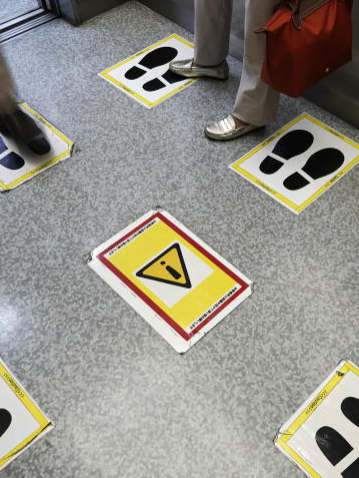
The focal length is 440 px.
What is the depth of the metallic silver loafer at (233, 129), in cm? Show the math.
Opposite edges: (204, 133), (263, 127)
Actual span ≈ 22.0 cm
Span in pixels = √((263 − 204)² + (133 − 127)²) = 59 px
Distance from the camera = focal length × actual span / span in pixels = 440 × 22.0 / 59 = 164.1 cm
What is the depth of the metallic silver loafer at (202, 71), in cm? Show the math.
Opposite edges: (168, 67), (229, 71)
Actual span ≈ 25.0 cm
Span in pixels = √((229 − 168)² + (71 − 67)²) = 61 px
Distance from the camera = focal length × actual span / span in pixels = 440 × 25.0 / 61 = 180.3 cm
